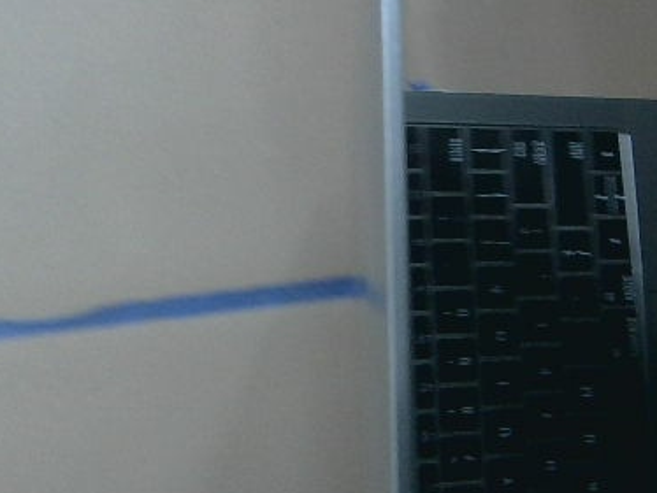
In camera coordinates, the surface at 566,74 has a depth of 39.2 cm.
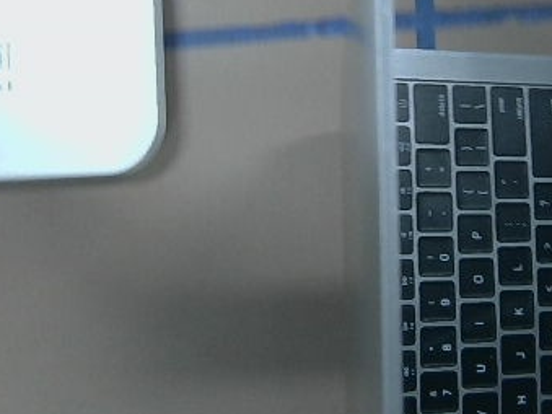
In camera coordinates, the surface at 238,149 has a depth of 40.6 cm.
